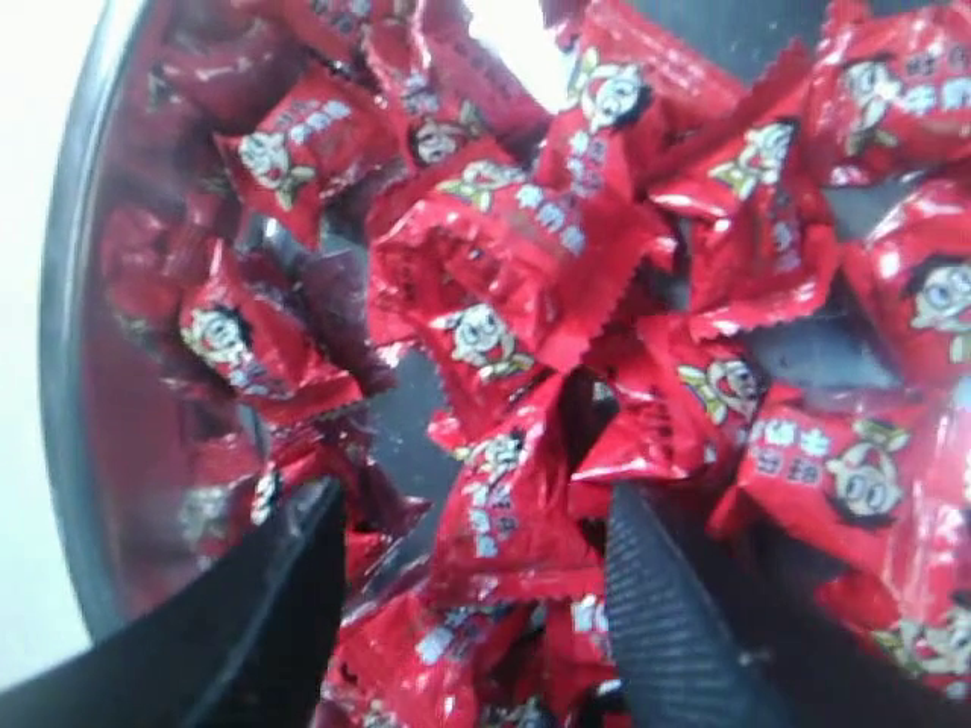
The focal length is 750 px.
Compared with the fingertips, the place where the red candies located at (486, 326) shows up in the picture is higher.
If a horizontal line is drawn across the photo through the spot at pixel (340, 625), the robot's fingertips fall above it.
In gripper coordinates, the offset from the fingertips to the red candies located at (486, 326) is 0 inches to the right, 1 inch up and 1 inch forward.
